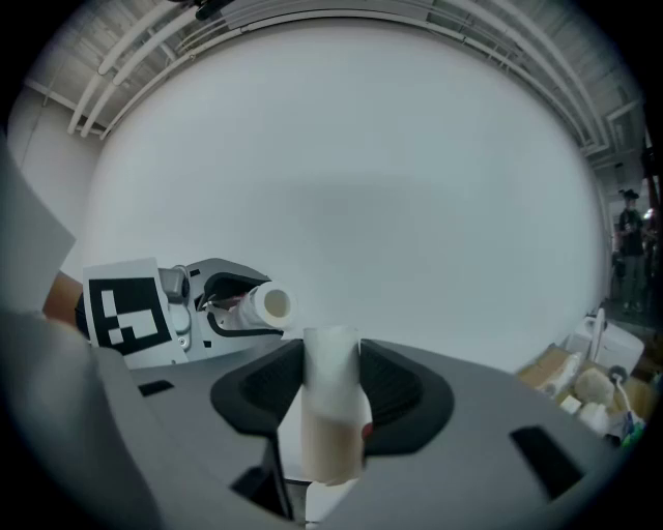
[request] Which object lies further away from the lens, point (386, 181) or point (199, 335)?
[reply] point (386, 181)
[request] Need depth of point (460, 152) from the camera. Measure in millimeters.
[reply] 308 mm
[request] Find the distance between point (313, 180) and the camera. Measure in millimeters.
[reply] 318 mm
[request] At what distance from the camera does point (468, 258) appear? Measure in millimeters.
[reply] 315 mm
